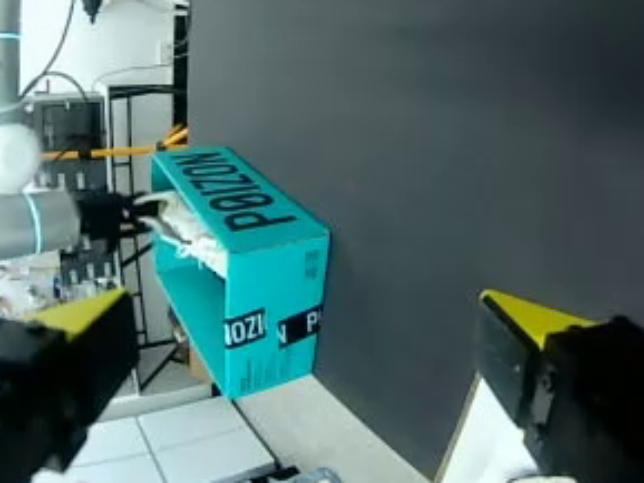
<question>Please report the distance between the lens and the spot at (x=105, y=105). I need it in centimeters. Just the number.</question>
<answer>265.8</answer>
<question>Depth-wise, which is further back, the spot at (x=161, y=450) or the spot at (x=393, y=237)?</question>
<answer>spot at (x=161, y=450)</answer>
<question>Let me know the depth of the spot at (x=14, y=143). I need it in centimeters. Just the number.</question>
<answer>56.9</answer>
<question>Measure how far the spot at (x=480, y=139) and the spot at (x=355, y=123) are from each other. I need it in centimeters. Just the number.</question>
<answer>19.7</answer>
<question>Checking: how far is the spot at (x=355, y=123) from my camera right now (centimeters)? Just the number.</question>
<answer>57.8</answer>
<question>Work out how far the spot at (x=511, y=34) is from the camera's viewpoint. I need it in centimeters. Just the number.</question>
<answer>36.5</answer>
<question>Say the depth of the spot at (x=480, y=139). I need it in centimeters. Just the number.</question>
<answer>42.4</answer>
